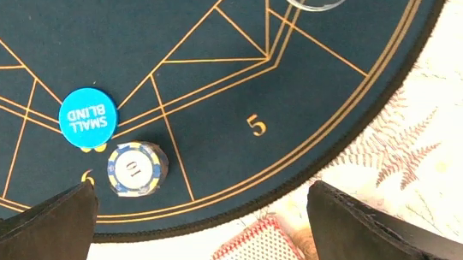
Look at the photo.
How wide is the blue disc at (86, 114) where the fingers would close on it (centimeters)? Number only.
5.0

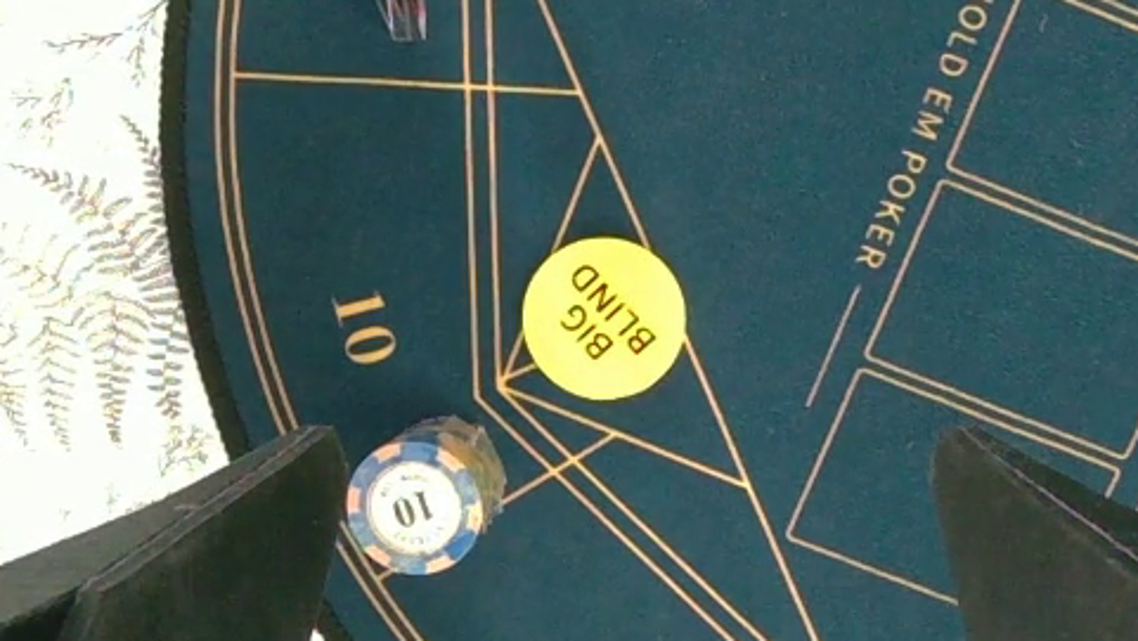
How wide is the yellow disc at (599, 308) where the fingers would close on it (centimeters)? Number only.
5.0

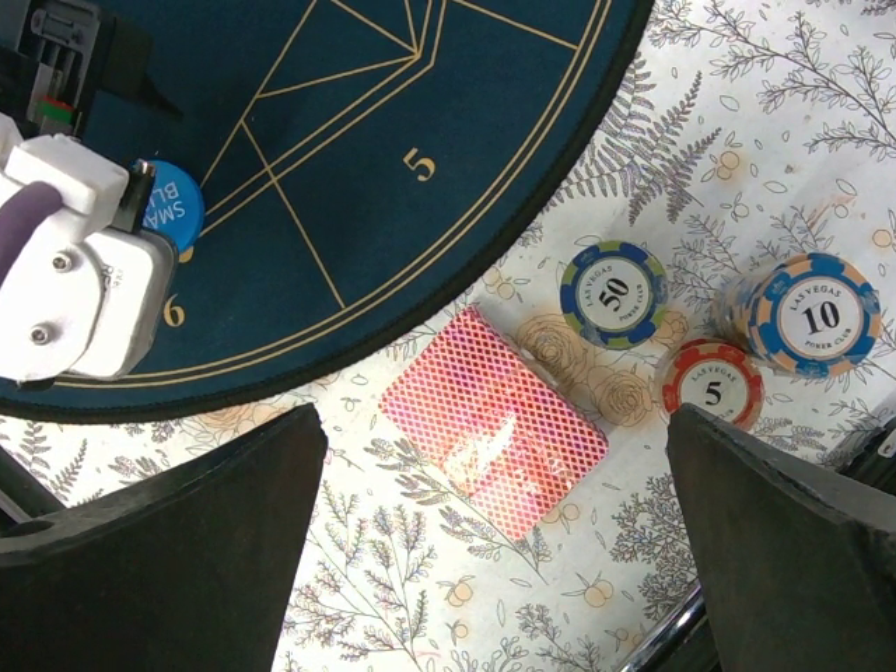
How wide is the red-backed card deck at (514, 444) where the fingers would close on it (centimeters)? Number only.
6.2

